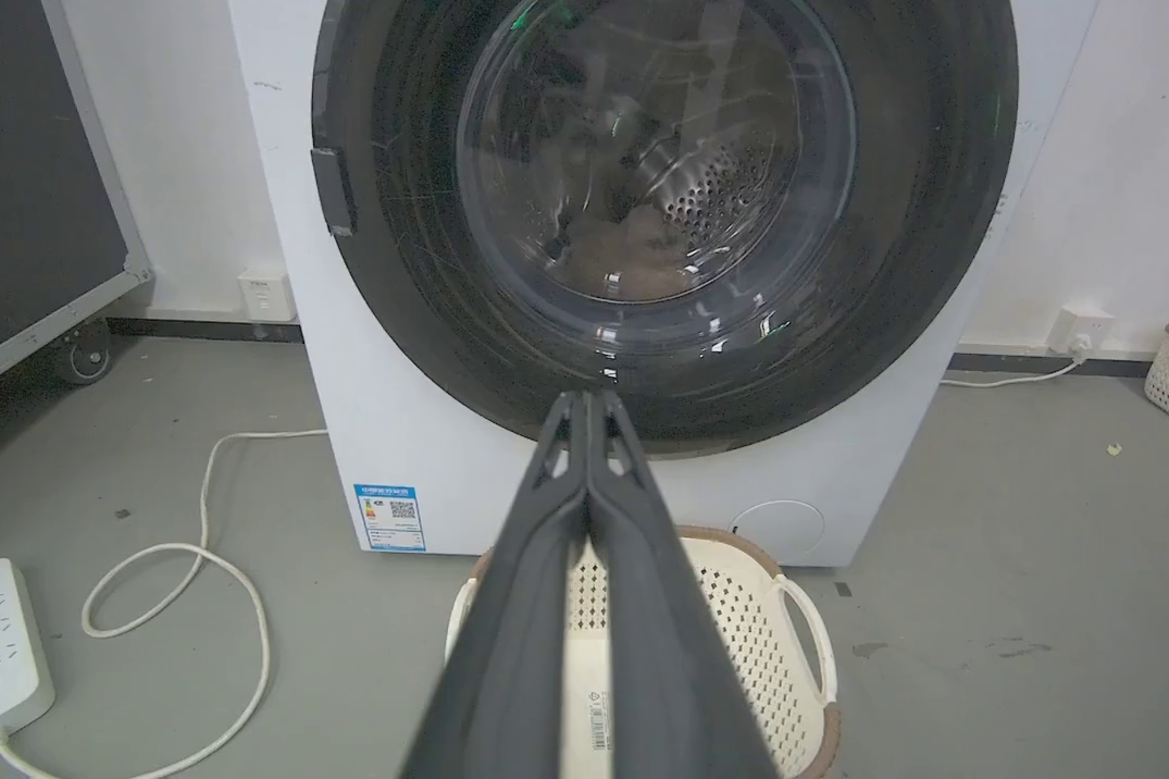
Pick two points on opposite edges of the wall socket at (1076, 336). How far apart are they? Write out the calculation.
True size ≈ 10.9 cm
Edges: (1068, 355), (1092, 306)
Size in the image = sqrt((1092 - 1068)^2 + (355 - 306)^2) = 55 px
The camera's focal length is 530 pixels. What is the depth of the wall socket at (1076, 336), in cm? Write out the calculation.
Distance from the camera = focal length * true size / size in the image = 530 * 10.9 / 55 = 105.0 cm
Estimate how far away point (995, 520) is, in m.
0.783
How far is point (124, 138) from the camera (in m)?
0.909
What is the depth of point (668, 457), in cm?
50.2
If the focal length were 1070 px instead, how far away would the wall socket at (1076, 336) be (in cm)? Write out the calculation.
Distance from the camera = focal length * true size / size in the image = 1070 * 10.9 / 55 = 212.1 cm
